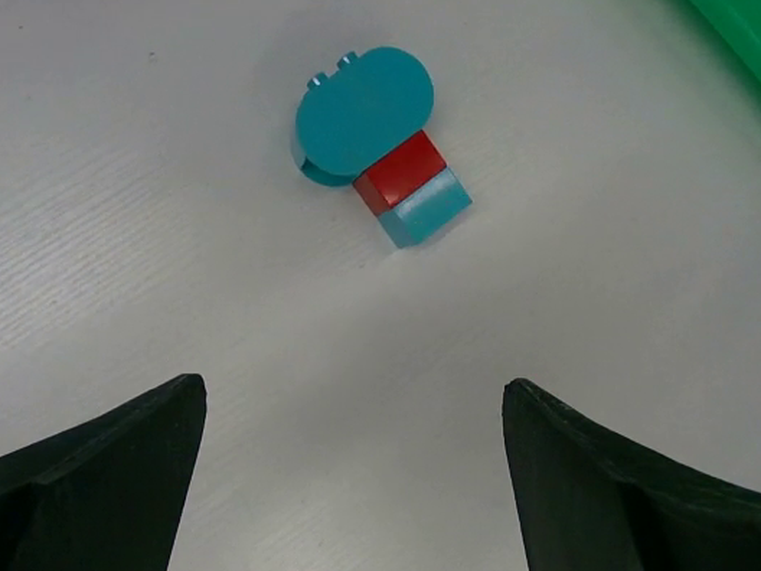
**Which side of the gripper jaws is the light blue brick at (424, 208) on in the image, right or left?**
right

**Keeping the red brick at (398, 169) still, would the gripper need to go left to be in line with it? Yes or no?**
No.

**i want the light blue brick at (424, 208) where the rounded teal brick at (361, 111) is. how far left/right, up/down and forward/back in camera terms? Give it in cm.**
left 2.7, up 3.8, back 0.9

